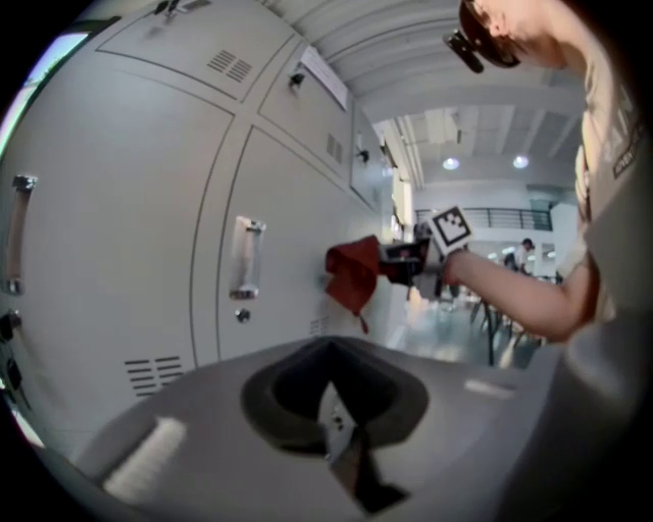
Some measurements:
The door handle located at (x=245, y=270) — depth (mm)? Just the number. 192
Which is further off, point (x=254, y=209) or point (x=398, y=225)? point (x=398, y=225)
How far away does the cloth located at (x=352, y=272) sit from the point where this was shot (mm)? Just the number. 253
